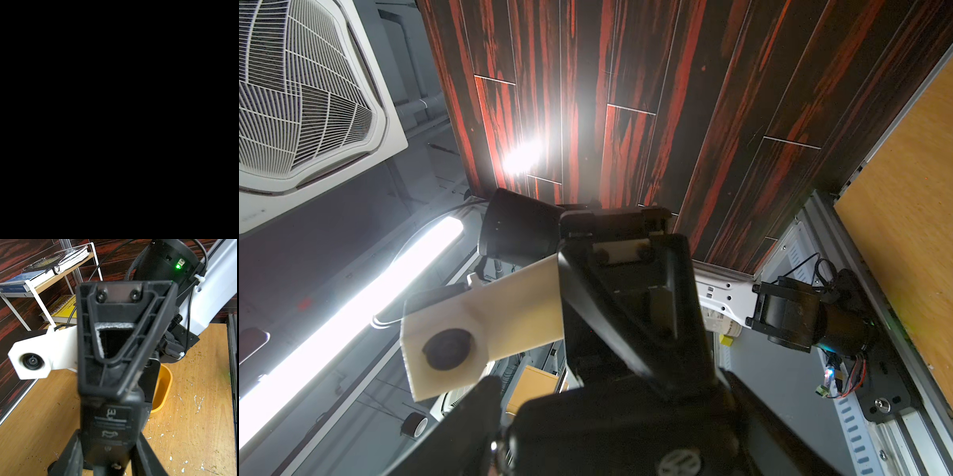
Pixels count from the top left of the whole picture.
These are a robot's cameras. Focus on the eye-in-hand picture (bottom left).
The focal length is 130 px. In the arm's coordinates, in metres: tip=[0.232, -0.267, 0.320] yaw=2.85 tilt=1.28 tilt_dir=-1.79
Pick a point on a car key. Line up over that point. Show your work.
Car key: pixel (113, 423)
Going straight down, the gripper lands at: (104, 433)
Error right in the picture ≈ 0.012 m
Error up in the picture ≈ -0.006 m (as if seen from straight overhead; perspective puts the point's pixel above the landing spot)
Picture right, in the arm's axes = (cos(yaw), sin(yaw)) = (cos(2.85), sin(2.85)) = (-0.958, 0.287)
Picture up, in the arm's axes = (-sin(yaw), cos(yaw)) = (-0.287, -0.958)
Move = error right × picture right + error up × picture up = 0.012 × (-0.958, 0.287) + (-0.006) × (-0.287, -0.958) = (-0.010, 0.009) m
Goal = tip + move = (0.232, -0.267) + (-0.010, 0.009) = (0.222, -0.258) m
Distance to move = √((-0.010)² + 0.009²) = 0.013 m
Lined up before moving (within 0.02 m)? 0.013 < 0.02, so yes
